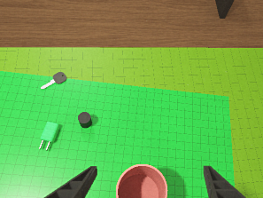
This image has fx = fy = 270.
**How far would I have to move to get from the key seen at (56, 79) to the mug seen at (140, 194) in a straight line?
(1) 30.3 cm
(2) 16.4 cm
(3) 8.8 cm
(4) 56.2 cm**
1

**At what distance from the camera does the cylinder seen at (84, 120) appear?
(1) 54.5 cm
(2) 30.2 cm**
1

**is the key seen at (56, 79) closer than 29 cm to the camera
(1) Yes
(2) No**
2

